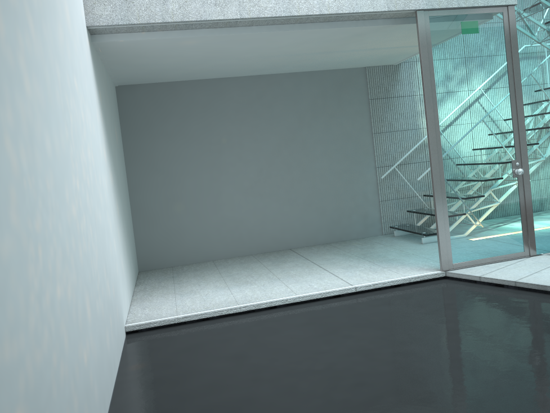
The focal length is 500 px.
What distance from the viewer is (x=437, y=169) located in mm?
3914

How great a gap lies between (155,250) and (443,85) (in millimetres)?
3354

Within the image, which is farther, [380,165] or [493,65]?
[380,165]

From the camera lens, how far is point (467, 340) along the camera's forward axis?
8.91ft

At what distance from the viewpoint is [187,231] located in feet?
18.0

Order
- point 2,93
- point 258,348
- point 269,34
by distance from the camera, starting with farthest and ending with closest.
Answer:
point 269,34 → point 258,348 → point 2,93

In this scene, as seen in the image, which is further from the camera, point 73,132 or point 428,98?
point 428,98

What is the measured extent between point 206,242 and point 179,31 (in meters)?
2.56

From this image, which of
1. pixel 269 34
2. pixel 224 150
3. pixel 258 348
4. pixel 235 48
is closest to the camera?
pixel 258 348

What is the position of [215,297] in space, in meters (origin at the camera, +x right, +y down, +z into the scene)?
(-0.47, 0.72, 3.96)

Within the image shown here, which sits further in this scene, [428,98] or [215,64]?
[215,64]

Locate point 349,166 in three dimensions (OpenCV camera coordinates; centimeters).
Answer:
(87, -47, 586)

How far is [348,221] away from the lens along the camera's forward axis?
5.90 metres

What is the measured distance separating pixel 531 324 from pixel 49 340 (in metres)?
2.52

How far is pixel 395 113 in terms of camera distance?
5931 mm

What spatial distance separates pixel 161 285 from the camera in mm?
4594

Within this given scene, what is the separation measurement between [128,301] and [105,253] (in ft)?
3.58

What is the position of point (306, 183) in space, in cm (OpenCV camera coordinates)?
(36, -27, 576)

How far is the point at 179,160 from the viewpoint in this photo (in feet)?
17.8

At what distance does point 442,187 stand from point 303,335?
1.72 metres

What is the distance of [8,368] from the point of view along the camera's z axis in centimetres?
110

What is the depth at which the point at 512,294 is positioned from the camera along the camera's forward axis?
3.40 m

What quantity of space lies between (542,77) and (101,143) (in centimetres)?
351
